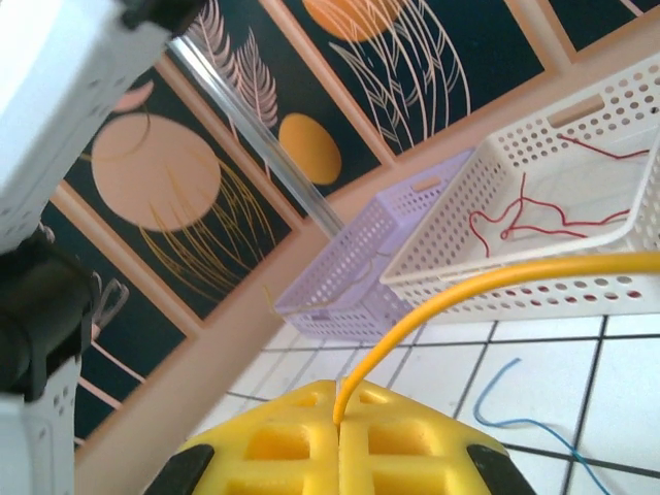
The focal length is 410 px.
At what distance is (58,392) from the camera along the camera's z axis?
0.275 meters

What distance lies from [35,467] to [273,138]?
825 mm

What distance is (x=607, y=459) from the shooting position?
0.237 metres

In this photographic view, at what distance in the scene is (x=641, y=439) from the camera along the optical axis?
234mm

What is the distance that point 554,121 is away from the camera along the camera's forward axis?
546 mm

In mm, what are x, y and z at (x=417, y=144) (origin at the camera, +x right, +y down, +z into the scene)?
(167, -204, 775)

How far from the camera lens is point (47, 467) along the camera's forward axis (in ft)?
0.914

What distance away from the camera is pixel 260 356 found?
77.8 cm

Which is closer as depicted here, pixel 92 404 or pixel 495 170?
pixel 495 170

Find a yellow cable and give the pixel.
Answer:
(495, 278)

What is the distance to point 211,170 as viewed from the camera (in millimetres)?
907

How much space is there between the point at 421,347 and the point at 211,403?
0.510 meters

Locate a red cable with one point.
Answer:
(523, 199)

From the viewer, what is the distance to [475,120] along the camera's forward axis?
0.679m

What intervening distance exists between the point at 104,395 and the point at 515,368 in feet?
2.190

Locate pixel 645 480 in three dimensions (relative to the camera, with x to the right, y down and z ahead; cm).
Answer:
(17.0, 12.3, 21.9)

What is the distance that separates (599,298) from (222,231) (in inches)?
28.93

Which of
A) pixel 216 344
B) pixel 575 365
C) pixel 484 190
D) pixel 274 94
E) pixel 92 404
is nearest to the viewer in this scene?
pixel 575 365

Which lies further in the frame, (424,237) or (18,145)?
(424,237)
